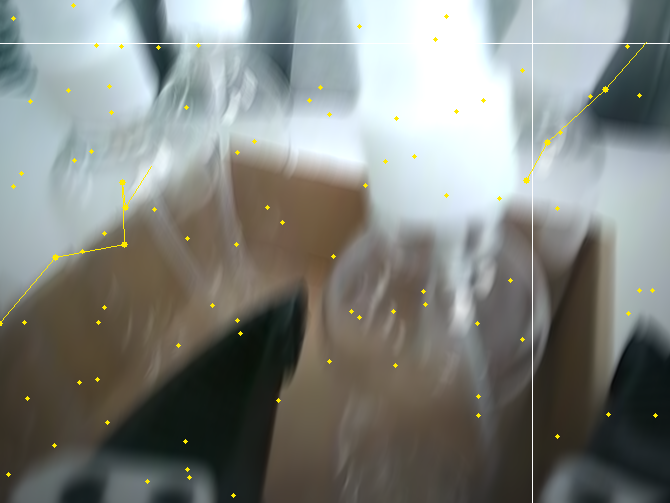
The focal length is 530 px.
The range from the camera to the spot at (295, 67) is 325 mm.
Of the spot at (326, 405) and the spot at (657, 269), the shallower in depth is the spot at (326, 405).
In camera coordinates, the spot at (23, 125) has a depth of 359 mm.
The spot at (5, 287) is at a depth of 235 mm.
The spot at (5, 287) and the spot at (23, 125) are 171 mm apart.
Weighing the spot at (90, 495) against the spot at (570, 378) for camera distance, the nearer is the spot at (90, 495).
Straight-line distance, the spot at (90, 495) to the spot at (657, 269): 228 mm.
